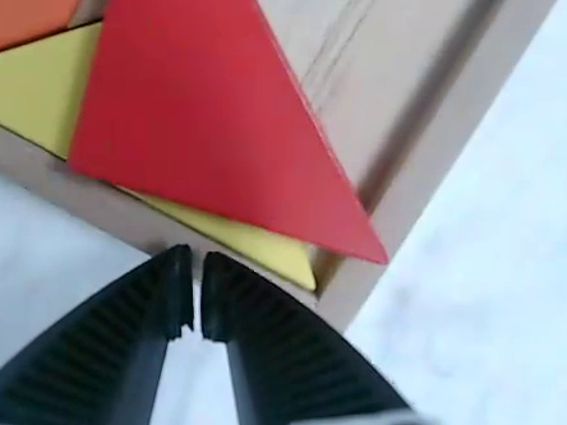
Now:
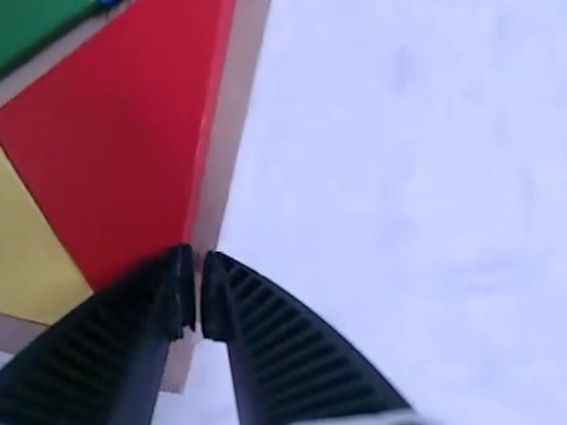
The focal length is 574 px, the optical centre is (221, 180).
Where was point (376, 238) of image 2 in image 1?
[561, 244]
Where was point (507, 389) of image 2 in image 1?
out of view
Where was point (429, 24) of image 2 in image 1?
out of view
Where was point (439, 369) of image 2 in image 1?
out of view
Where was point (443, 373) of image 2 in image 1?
out of view
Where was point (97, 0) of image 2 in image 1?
out of view
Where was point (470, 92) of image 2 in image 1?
out of view
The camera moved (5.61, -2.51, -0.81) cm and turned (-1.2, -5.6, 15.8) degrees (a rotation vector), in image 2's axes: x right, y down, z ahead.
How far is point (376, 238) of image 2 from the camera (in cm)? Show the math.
Match in image 1: (561, 244)
Lens distortion: small
Corrected for the turn = (561, 244) rotated by (1.2, 5.6, -15.8) degrees = (644, 127)
Parallax in x = 644 - 376 = 268 px
Pixels from centre = 644 - 221 = 423 px
Depth = (focal length * move right - pixels from centre * move ahead) / parallax = (574 * 5.61 - 423 * (-0.81)) / 268 = (3220.14 - (-342.63)) / 268 = 3562.77 / 268 = 13.3 cm
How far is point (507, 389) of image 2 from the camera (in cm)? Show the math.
Match in image 1: out of view, so can't triangulate
Estimated depth: about 14.0 cm
